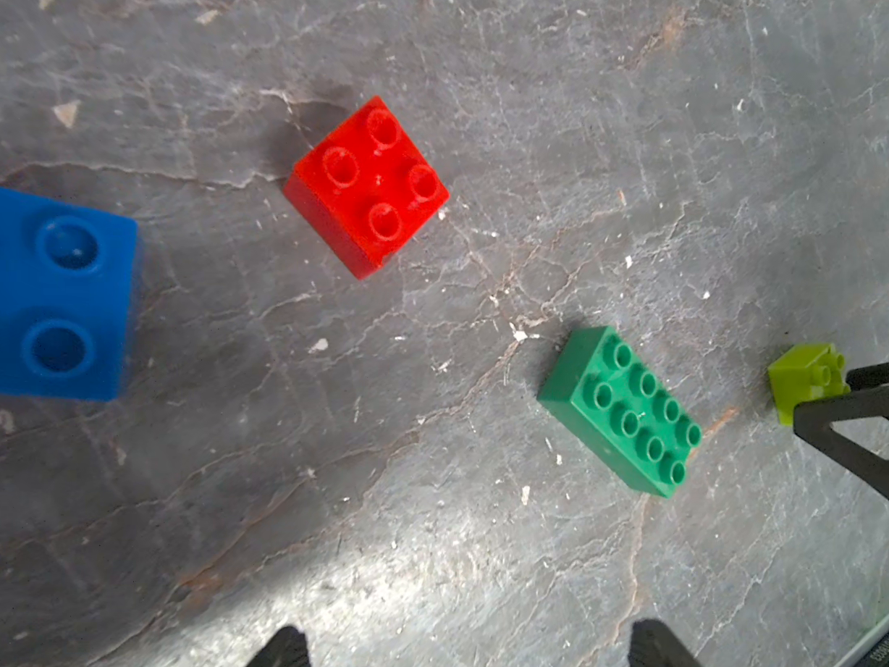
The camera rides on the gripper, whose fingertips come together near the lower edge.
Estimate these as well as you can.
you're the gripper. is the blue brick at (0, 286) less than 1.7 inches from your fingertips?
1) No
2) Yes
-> 1)
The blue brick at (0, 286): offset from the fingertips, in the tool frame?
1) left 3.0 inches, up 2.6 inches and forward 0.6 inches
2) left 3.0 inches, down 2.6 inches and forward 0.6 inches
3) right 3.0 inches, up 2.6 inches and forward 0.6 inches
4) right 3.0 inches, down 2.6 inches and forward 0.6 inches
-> 1)
